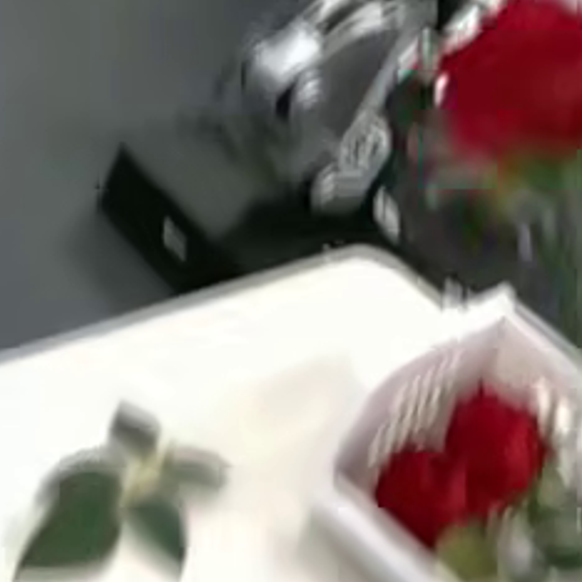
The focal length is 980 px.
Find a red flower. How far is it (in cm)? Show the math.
Position in the image: (501, 451)
Opposite edges: (476, 392), (512, 501)
Span in the image = √((512 - 476)² + (501 - 392)²) = 115 px
Real span ≈ 8.7 cm
Depth = focal length · real span / span in the image = 980 · 8.7 / 115 = 74.1 cm
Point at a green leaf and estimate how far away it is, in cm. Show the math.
Position in the image: (80, 518)
Opposite edges: (43, 515), (115, 544)
Span in the image = √((115 - 43)² + (544 - 515)²) = 78 px
Real span ≈ 4.4 cm
Depth = focal length · real span / span in the image = 980 · 4.4 / 78 = 55.3 cm
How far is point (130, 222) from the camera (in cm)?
244.5
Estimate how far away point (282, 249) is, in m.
2.431
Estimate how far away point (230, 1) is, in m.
4.846
